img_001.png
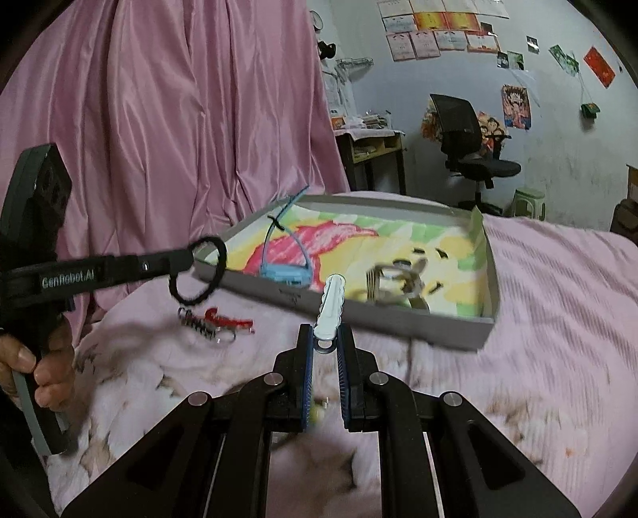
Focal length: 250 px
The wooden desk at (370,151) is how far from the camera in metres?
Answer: about 1.28 meters
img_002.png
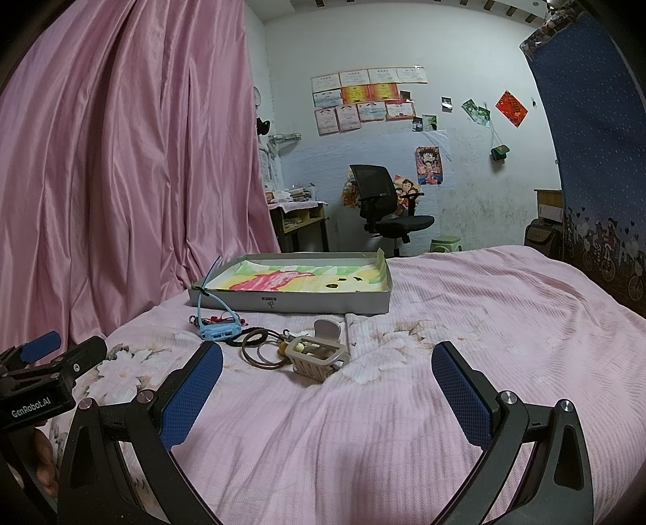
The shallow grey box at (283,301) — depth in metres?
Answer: about 0.37 meters
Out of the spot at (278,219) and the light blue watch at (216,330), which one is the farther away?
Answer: the spot at (278,219)
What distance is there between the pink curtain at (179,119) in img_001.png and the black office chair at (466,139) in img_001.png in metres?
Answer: about 1.65 meters
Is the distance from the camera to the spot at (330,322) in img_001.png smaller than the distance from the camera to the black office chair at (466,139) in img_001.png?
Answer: yes
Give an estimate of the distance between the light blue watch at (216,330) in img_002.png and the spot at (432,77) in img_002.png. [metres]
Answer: about 2.74 meters
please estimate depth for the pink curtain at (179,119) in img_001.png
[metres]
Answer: about 0.51 meters
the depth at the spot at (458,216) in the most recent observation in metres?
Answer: about 2.07 meters
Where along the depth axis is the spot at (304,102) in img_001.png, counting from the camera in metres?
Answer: about 0.93 meters
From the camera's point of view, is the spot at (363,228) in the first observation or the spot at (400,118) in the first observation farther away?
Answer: the spot at (400,118) in the first observation
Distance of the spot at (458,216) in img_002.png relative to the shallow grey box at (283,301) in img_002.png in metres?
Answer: about 2.24 meters
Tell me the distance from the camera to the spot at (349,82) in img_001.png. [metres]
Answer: about 1.72 meters
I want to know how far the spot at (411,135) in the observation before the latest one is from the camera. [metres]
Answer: about 1.75 meters
